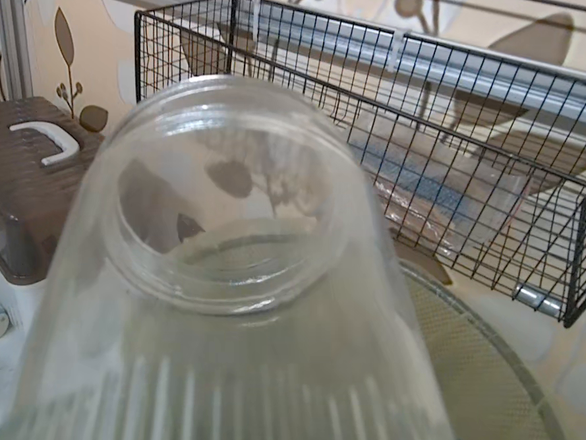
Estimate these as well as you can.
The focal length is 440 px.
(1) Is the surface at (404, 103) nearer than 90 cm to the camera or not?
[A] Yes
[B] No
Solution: [A] Yes
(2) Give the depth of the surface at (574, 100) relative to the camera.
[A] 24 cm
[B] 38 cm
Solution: [B] 38 cm
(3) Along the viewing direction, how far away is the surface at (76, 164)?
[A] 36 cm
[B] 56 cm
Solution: [B] 56 cm
